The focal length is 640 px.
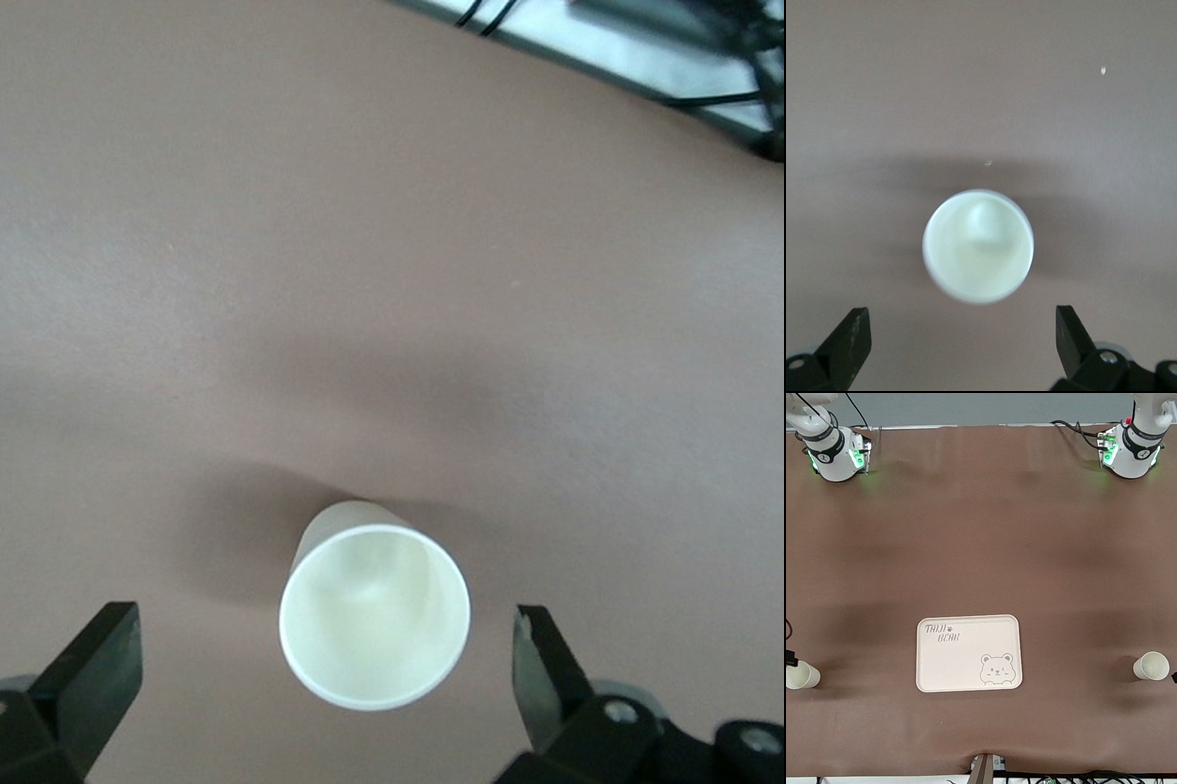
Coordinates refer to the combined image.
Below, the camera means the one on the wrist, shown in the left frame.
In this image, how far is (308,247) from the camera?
31.6cm

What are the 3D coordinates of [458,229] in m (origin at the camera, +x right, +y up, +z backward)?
(0.034, 0.084, -0.329)

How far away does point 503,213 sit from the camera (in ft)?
1.093

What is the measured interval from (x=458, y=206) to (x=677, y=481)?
0.646ft

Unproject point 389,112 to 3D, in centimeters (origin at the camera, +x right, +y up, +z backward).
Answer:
(-0.1, 14.1, -31.8)

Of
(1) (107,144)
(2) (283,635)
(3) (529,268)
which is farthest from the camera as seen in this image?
(3) (529,268)

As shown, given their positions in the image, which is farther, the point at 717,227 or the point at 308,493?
the point at 717,227

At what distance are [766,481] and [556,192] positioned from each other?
20.8 centimetres

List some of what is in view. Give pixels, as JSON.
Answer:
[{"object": "cup", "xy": [375, 613]}]

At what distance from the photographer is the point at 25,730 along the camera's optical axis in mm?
95

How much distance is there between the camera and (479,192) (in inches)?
12.99

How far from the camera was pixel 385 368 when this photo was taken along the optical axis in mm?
328

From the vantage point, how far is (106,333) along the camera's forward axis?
0.302m

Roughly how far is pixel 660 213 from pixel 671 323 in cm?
6.1

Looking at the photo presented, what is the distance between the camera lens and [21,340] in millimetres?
295

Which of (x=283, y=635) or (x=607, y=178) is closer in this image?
(x=283, y=635)

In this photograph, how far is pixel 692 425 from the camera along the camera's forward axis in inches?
14.28

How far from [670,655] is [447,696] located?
0.134 metres
